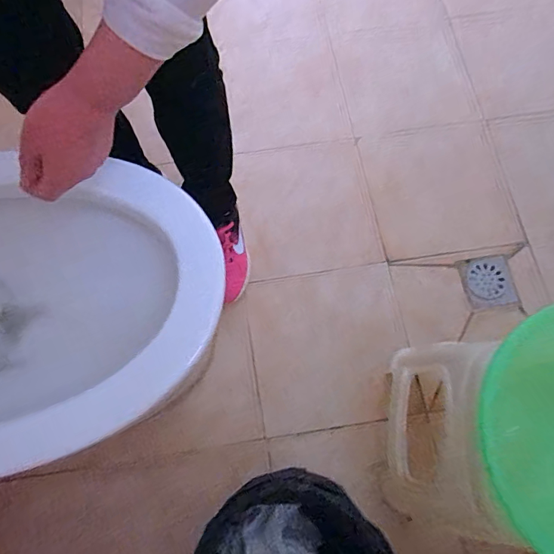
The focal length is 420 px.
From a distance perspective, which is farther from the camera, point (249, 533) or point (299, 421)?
point (299, 421)

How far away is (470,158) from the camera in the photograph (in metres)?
0.957

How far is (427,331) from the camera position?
0.818m

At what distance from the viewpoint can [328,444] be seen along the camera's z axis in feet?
2.437

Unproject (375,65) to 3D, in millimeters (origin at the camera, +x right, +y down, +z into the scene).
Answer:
(240, -522, 1068)

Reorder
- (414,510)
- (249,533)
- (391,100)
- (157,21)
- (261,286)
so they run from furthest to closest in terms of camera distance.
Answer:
(391,100) > (261,286) > (414,510) > (249,533) > (157,21)

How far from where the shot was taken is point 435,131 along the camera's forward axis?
3.241 feet

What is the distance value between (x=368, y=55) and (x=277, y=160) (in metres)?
0.394

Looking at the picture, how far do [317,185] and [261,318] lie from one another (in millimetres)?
325

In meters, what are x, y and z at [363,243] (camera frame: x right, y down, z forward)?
(0.178, -0.068, 0.886)

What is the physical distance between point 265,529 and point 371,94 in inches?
37.14

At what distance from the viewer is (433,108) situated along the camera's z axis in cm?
101.7

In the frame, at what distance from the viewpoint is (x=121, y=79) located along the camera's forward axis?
0.302 m

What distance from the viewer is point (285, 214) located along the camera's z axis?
0.914m

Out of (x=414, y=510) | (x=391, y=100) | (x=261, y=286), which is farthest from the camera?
(x=391, y=100)

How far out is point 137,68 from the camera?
302mm

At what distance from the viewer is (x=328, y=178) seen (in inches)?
36.88

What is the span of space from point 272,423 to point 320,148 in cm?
59.3

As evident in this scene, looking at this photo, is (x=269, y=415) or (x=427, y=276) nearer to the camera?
(x=269, y=415)

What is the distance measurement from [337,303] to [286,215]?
0.218m

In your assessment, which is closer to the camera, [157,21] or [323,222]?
[157,21]

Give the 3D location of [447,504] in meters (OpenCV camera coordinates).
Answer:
(0.275, 0.369, 0.690)

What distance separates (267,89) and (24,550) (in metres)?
1.024
